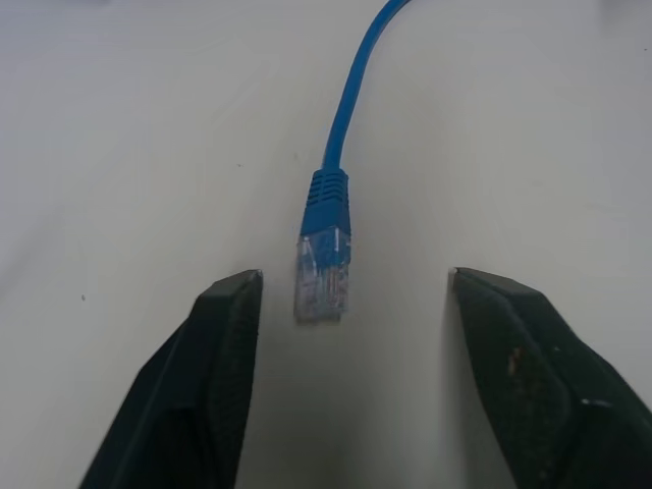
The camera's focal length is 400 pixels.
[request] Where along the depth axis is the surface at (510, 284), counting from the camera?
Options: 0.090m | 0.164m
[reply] 0.090m
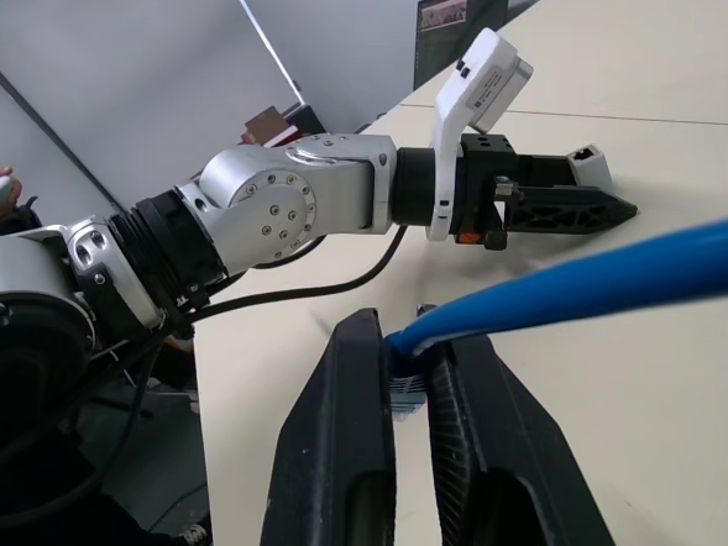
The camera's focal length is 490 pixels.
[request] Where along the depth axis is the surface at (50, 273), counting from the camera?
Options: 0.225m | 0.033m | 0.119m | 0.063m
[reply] 0.225m
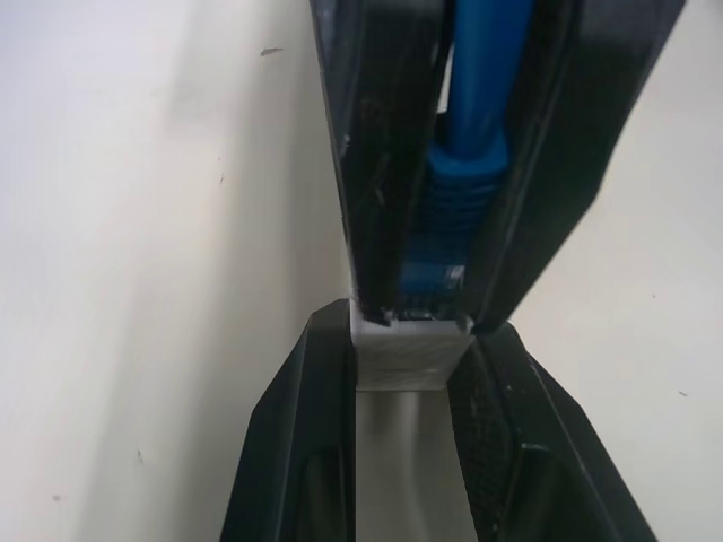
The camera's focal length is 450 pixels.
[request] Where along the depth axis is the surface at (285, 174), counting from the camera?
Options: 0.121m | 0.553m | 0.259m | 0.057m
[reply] 0.121m
